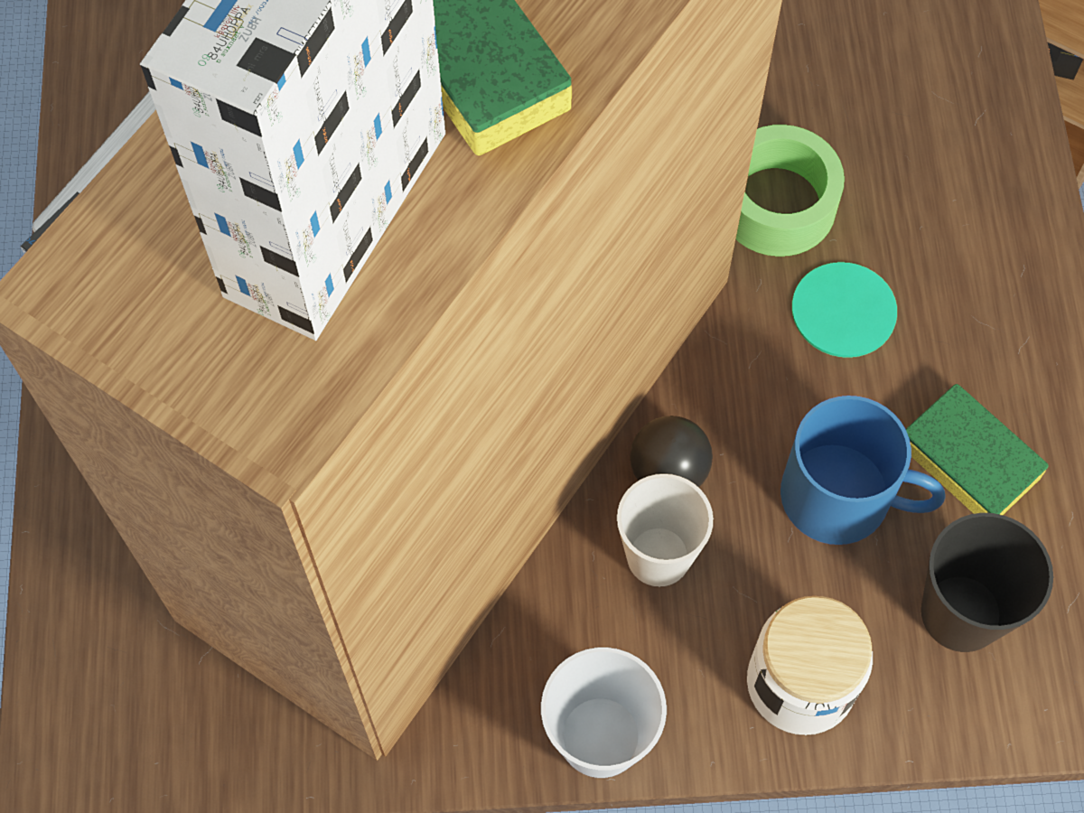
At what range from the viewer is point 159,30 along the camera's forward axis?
1.652 m

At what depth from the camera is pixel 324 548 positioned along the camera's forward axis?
0.959m

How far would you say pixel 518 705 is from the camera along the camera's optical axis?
1.388 meters

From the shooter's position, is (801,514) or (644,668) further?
(801,514)

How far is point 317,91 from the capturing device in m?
0.774

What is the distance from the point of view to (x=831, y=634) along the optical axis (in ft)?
4.290

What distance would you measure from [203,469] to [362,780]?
522mm

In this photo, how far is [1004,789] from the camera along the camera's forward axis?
2.309m

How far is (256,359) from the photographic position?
0.910 metres

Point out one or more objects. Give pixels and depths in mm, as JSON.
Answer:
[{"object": "ball", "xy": [671, 450], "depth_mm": 1405}, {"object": "sponge", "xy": [496, 71], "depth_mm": 948}]

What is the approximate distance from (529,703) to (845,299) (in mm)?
445

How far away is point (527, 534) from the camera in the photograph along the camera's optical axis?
1388mm

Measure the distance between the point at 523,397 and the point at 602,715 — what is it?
1.120ft

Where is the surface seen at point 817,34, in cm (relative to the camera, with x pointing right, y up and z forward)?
(25.6, 34.5, 164.8)

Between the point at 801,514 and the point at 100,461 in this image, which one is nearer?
the point at 100,461

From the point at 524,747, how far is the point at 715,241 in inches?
16.73

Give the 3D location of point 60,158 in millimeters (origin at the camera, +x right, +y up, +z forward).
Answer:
(-433, 223, 1595)

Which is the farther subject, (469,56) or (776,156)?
(776,156)
